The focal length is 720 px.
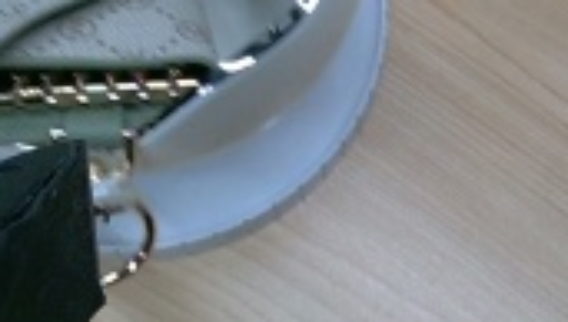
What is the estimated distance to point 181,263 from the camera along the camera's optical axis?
0.769 feet

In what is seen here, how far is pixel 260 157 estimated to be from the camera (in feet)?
0.756

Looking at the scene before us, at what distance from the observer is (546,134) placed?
0.242 metres

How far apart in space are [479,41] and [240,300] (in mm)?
123

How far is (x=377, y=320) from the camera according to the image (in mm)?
226

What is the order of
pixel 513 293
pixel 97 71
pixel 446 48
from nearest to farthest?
pixel 97 71, pixel 513 293, pixel 446 48

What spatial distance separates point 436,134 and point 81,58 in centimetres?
12.7

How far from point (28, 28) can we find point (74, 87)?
17 millimetres

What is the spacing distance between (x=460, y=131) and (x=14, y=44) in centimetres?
14.6

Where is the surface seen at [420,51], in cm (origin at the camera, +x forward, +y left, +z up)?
(25.3, -4.9, 3.9)

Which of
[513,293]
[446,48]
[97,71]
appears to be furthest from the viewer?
[446,48]

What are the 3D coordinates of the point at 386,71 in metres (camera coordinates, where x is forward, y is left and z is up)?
(0.251, -0.037, 0.032)

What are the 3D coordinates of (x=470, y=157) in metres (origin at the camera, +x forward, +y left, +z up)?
(0.240, -0.063, 0.001)

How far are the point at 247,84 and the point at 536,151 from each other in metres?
0.123

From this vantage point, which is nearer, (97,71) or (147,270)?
(97,71)

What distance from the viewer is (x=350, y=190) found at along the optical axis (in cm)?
23.9

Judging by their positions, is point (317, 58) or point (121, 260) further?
point (121, 260)

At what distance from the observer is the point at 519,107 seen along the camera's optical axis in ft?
0.805

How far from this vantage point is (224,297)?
0.231m

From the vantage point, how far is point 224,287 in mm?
232

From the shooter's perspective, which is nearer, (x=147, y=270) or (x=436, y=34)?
(x=147, y=270)

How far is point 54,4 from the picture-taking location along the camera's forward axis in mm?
167
